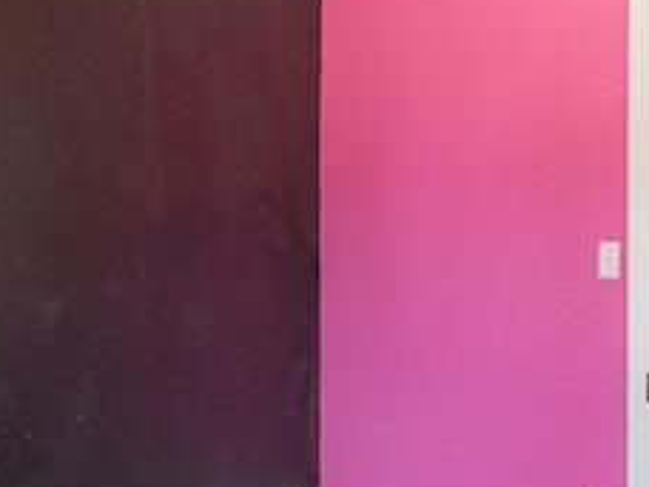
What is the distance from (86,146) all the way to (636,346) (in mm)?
1777

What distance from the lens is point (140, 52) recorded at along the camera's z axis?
269 centimetres

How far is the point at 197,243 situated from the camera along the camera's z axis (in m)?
2.84

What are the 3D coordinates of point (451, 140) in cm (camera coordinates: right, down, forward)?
(48, -37, 281)

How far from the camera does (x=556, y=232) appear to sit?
251cm

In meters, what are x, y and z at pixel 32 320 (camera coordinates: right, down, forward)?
(-0.78, 0.22, 2.48)

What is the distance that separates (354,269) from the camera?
313cm

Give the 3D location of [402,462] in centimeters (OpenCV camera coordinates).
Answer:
(32, 83, 297)

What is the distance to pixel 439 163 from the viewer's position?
284cm

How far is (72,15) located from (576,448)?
2.05 metres

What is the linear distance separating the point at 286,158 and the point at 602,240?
1275 millimetres

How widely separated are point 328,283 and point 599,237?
3.88 feet

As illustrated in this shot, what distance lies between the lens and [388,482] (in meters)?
3.02

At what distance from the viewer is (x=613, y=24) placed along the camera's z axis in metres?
2.34

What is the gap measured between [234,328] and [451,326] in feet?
2.53

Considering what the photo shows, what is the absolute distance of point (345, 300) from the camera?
316cm

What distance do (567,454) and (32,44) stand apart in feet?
6.69

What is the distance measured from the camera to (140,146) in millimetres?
2693
